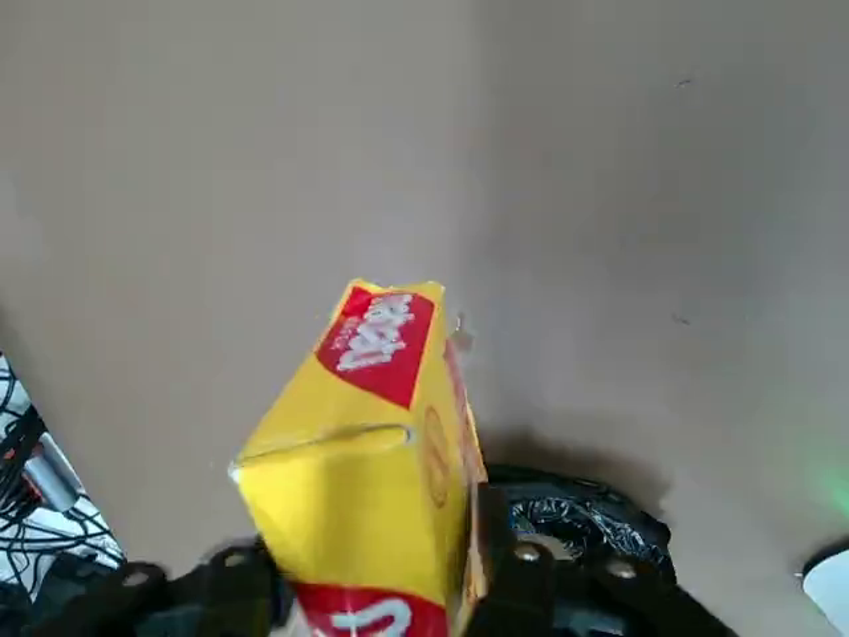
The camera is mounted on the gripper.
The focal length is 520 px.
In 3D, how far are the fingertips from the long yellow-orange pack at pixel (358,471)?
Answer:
6.2 cm
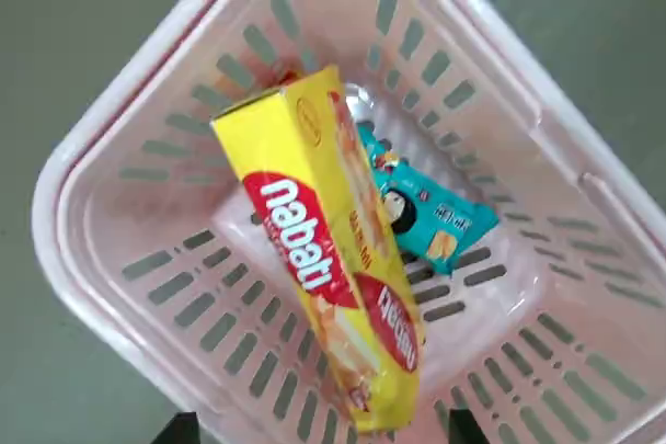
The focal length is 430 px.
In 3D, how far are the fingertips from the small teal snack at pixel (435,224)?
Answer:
16.1 cm
